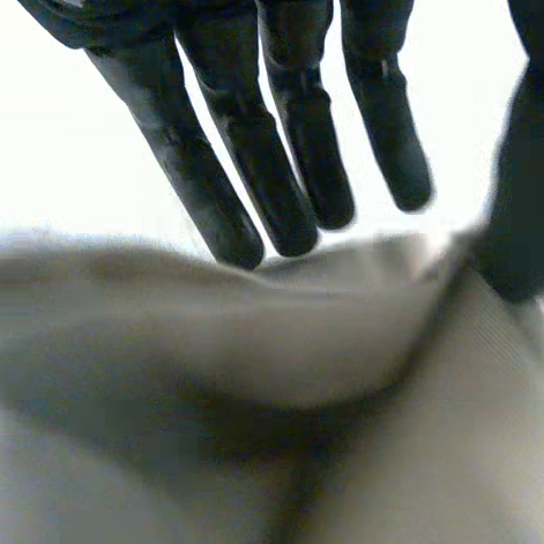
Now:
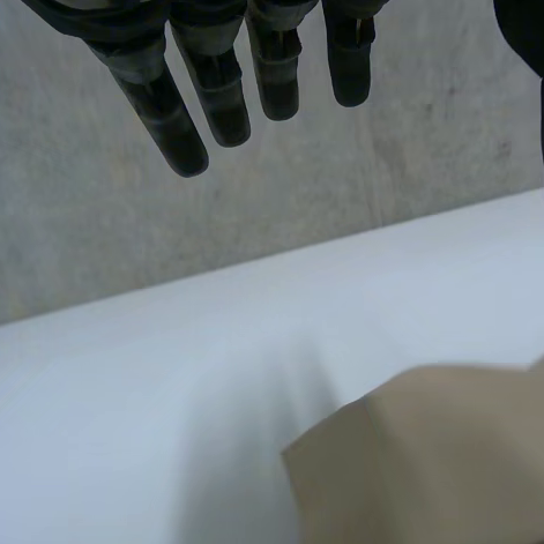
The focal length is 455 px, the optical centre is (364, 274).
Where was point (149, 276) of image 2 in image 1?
out of view
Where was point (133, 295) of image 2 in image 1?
out of view
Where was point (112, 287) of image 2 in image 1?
out of view
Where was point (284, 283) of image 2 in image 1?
out of view
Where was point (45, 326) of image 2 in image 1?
out of view
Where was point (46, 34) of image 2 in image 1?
out of view
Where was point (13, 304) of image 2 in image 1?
out of view
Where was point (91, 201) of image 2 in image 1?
out of view
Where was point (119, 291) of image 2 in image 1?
out of view
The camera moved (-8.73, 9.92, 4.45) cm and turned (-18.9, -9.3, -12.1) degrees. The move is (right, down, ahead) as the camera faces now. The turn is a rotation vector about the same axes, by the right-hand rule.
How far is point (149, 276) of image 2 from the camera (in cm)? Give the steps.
In image 1: out of view, so can't triangulate
Depth by eye ≈ 59.4 cm
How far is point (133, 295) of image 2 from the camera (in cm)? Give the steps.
In image 1: out of view, so can't triangulate
Depth by eye ≈ 58.2 cm
